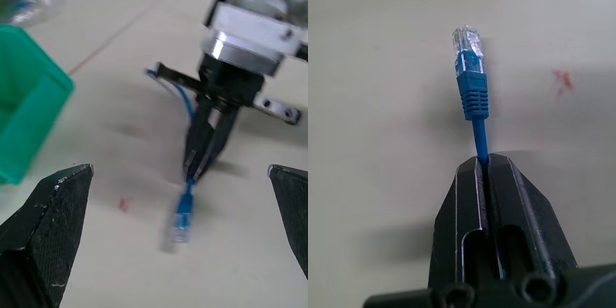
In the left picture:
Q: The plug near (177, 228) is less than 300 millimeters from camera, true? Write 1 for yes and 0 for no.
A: 1
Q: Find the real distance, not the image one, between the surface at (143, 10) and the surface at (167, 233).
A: 435 millimeters
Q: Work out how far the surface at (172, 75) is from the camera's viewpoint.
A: 239 millimeters
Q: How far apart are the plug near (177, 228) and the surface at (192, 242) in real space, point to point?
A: 15 millimeters
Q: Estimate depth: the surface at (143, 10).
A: 470 millimeters
